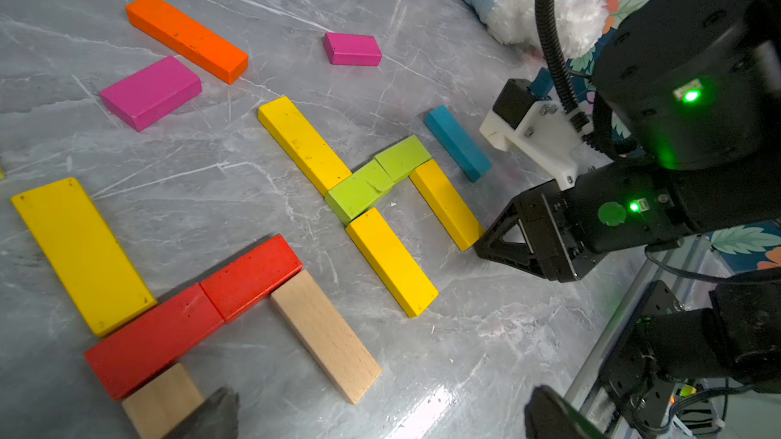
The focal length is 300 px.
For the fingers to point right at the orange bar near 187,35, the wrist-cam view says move up.
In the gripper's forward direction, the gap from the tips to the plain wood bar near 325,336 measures 9 cm.
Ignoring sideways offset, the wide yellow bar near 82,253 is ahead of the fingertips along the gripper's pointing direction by 9 cm.
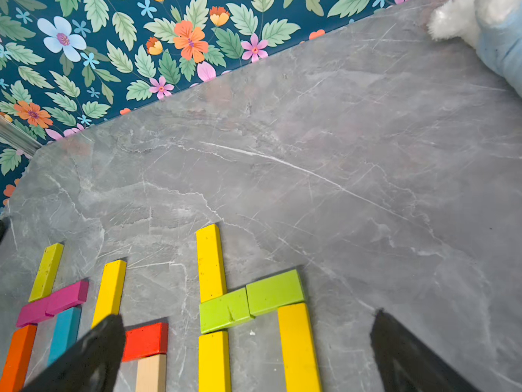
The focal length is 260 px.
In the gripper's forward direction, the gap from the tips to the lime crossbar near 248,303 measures 13 cm.
